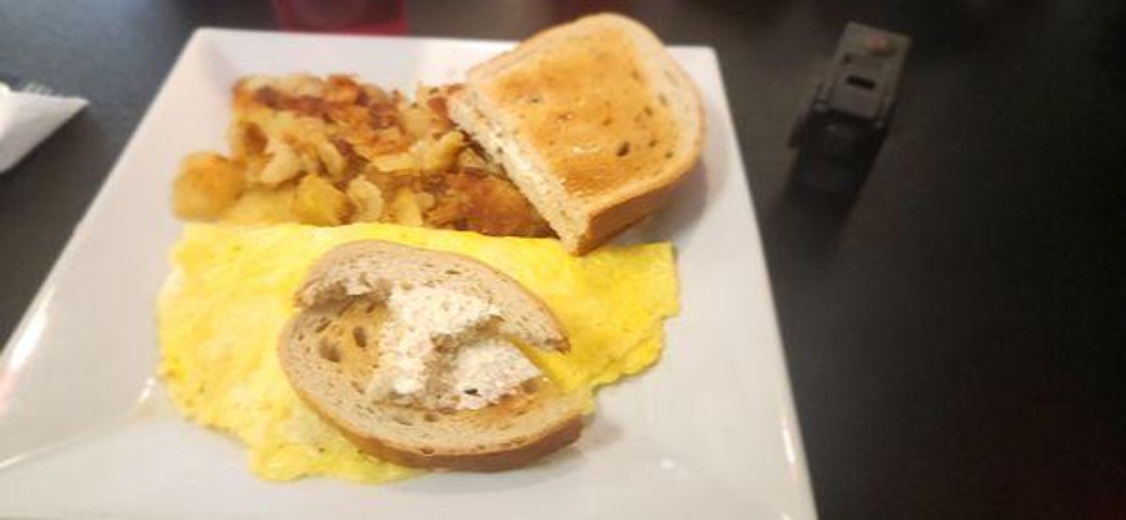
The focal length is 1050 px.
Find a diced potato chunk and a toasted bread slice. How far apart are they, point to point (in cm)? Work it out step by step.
Diced potato chunk: at (205, 186), depth: about 42.8 cm
Toasted bread slice: at (353, 357), depth: about 37.6 cm
Gap in the image plane: about 9.5 cm
Depth gap = 42.8 - 37.6 = 5.2 cm
Distance = sqrt(gap in the image plane^2 + depth gap^2) = sqrt(9.5^2 + 5.2^2) = 10.8 cm
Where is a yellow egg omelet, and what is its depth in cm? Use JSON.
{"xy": [259, 303], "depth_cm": 39.5}
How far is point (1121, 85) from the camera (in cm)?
57.5
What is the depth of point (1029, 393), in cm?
40.4
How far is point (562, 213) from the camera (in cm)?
41.8
